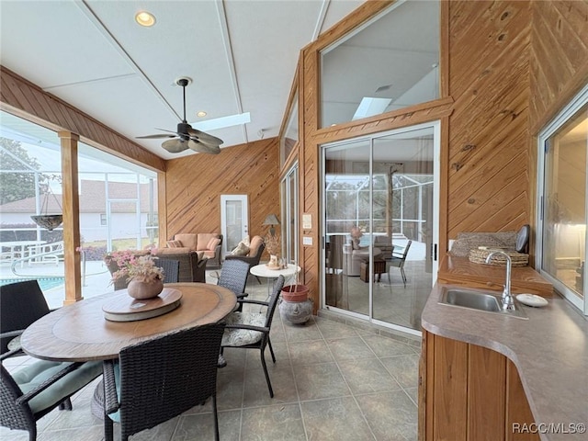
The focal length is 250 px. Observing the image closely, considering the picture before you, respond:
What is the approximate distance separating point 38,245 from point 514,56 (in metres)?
10.1

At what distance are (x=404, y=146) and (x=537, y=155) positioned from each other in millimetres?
1130

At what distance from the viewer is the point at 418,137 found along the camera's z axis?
2.74 meters

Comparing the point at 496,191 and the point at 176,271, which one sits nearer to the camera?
the point at 496,191

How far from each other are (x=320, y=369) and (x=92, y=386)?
6.60 ft

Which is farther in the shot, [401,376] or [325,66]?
[325,66]

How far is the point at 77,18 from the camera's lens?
2.30 metres

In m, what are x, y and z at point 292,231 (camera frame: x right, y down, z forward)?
(-0.03, 0.25, 5.96)

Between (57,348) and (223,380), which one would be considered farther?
(223,380)

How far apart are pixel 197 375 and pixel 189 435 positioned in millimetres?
631

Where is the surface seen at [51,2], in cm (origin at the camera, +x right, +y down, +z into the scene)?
(-202, -182, 210)

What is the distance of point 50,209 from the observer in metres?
6.69

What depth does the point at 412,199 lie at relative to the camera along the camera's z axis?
2.86m

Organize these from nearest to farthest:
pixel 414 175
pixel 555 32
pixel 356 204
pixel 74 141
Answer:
pixel 555 32, pixel 414 175, pixel 356 204, pixel 74 141

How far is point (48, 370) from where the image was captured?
164cm

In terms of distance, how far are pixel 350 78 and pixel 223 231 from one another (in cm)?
587

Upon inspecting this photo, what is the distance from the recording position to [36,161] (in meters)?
6.54

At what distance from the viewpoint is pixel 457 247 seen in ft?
7.90

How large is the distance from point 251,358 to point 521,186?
3.00 m

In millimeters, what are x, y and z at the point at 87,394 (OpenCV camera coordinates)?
(-1706, 1440, 2088)

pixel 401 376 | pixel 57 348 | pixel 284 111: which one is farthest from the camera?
pixel 284 111

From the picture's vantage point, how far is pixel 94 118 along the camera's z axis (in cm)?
436

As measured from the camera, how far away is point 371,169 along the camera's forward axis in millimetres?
3102
